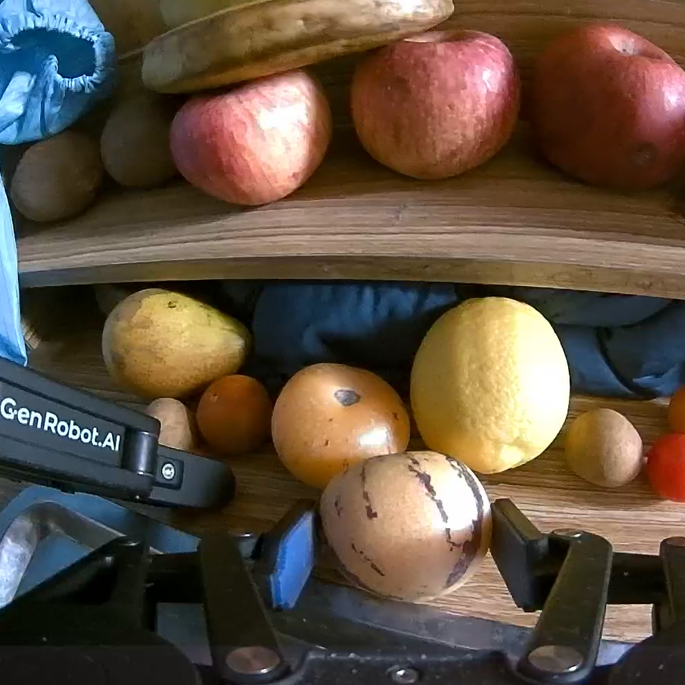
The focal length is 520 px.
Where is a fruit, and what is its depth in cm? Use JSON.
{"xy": [489, 376], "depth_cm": 16.4}
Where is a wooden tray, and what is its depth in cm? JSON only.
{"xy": [511, 220], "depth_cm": 17.8}
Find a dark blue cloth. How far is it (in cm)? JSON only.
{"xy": [642, 348], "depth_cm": 19.1}
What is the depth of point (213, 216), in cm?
20.9
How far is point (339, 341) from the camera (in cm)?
20.1
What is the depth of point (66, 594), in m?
0.07
